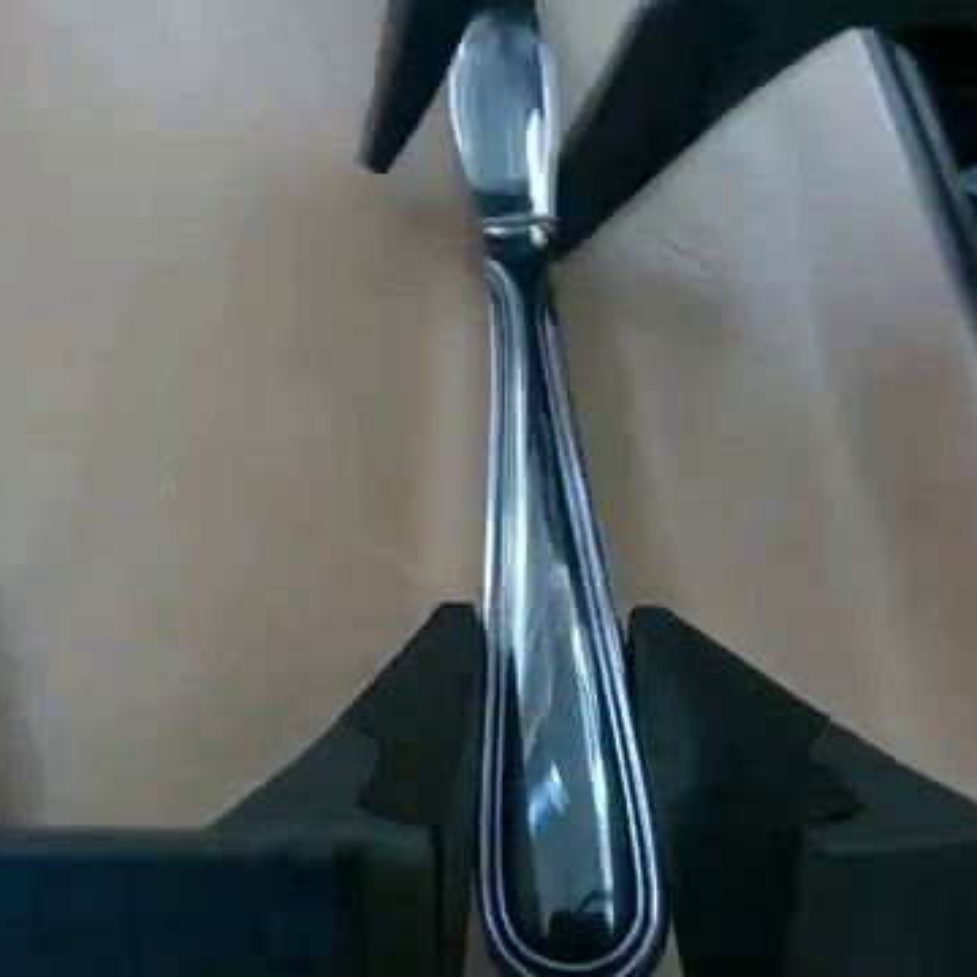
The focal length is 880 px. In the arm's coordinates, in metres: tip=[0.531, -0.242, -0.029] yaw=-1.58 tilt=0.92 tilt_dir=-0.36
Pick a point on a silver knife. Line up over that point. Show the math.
Silver knife: at (519, 489)
Going straight down, the gripper lands at: (549, 648)
Gap right in the picture ~ -0.006 m
Gap up in the picture ~ 0.018 m
Picture right, in the arm's axes = (cos(yaw), sin(yaw)) = (cos(-1.58), sin(-1.58)) = (-0.009, -1.000)
Picture up, in the arm's axes = (-sin(yaw), cos(yaw)) = (1.000, -0.009)
Move = gap right * picture right + gap up * picture up = -0.006 * (-0.009, -1.000) + 0.018 * (1.000, -0.009) = (0.018, 0.006) m
Target = tip + move = (0.531, -0.242) + (0.018, 0.006) = (0.549, -0.236) m
Length of the move = sqrt(0.018**2 + 0.006**2) = 0.019 m
Lined up to begin with (within 0.02 m)? 0.019 < 0.02, so yes
